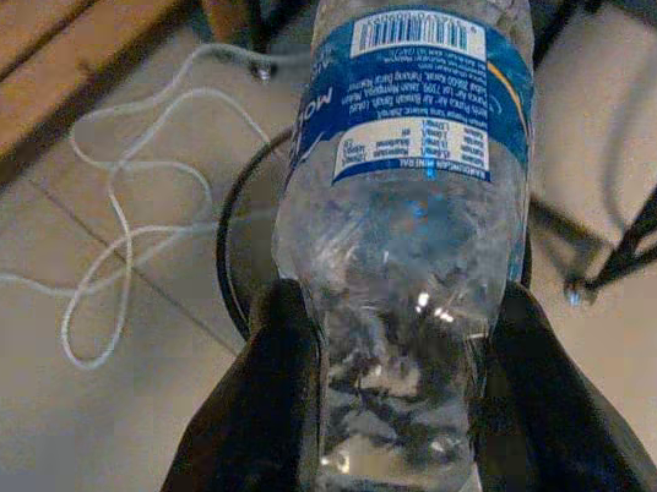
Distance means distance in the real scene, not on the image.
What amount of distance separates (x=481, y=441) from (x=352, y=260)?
37mm

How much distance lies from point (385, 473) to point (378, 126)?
0.194ft

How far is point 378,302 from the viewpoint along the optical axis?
3.07 inches

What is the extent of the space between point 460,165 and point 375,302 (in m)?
0.026

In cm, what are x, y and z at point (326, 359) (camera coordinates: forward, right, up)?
(8.2, 0.0, -1.9)

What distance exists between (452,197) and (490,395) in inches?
1.25

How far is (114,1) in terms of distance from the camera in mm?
658

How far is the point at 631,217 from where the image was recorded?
0.629 metres

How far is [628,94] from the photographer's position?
2.205ft

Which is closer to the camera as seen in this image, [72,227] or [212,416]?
[212,416]

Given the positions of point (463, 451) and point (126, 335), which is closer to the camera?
point (463, 451)

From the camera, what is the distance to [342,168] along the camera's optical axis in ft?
0.277

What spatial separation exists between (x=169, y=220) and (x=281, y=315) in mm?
662

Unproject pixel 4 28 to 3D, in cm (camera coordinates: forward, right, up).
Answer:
(65.2, -40.1, 27.0)

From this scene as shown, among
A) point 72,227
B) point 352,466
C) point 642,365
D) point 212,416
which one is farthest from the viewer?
point 72,227

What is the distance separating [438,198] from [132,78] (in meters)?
0.792

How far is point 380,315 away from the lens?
3.07 inches

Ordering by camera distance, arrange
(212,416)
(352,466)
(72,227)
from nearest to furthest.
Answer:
1. (212,416)
2. (352,466)
3. (72,227)

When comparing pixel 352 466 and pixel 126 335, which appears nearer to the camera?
pixel 352 466

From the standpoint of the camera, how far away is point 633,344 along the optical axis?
1.974 ft

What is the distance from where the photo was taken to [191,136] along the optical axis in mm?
740

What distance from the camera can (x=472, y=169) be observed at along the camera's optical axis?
81mm

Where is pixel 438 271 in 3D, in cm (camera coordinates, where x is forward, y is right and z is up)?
(7.7, 1.7, -0.4)
